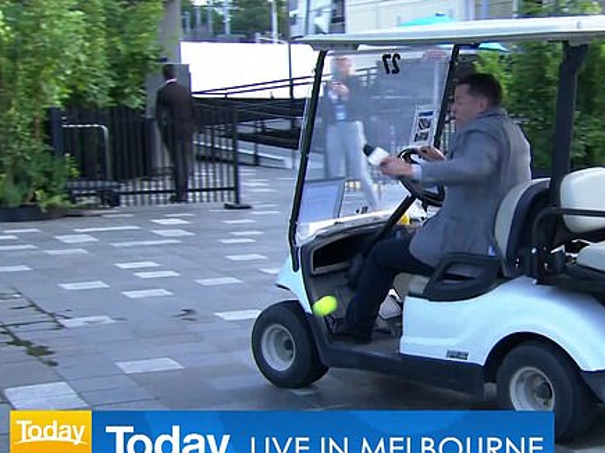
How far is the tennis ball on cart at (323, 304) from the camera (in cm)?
537.5
